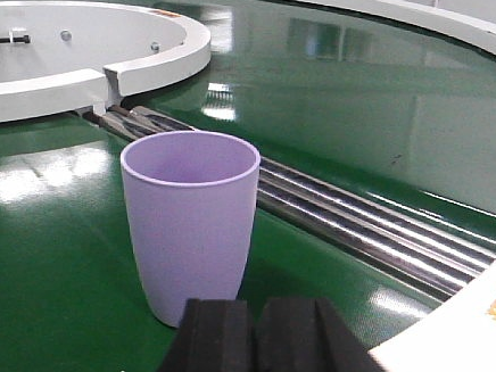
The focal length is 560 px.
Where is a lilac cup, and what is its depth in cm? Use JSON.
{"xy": [191, 223], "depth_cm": 28.3}
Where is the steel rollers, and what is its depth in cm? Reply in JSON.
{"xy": [368, 221], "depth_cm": 45.8}
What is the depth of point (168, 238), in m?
0.29
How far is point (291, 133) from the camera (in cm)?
62.5
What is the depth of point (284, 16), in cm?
125.7
